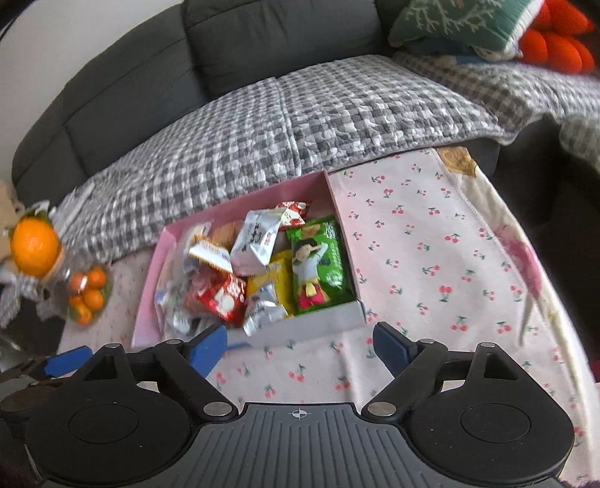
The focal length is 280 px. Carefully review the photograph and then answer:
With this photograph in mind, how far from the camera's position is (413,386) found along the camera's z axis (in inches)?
2.51

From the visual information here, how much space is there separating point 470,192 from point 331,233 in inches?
7.52

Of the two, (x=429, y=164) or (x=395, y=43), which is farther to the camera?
(x=395, y=43)

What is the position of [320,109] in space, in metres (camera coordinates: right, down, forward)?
(0.031, -0.239, 0.403)

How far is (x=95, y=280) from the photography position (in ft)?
1.263

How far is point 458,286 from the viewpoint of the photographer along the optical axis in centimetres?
23.2

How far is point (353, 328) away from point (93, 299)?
0.422 meters

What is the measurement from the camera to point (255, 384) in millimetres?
240

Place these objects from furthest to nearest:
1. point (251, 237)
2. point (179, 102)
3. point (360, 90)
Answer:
point (179, 102), point (360, 90), point (251, 237)

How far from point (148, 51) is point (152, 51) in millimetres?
15

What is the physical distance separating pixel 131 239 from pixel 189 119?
1.410 feet

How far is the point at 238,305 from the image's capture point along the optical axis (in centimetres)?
26.5

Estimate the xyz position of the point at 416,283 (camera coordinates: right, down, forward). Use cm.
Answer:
(11.1, 2.3, 25.1)

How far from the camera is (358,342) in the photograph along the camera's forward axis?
23.6cm

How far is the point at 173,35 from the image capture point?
606 mm

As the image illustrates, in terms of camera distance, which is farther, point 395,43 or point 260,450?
point 395,43

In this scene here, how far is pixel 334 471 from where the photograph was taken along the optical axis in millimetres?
39

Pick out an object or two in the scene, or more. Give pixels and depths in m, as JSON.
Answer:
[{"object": "red packet", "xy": [221, 297], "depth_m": 0.257}, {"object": "cherry-print tablecloth", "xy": [431, 244], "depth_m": 0.270}, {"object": "pink box", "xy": [150, 278], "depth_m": 0.324}, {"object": "green packet", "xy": [319, 263], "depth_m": 0.246}, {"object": "white packet", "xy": [255, 240], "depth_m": 0.300}, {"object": "checked quilt", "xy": [319, 113], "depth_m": 0.398}]
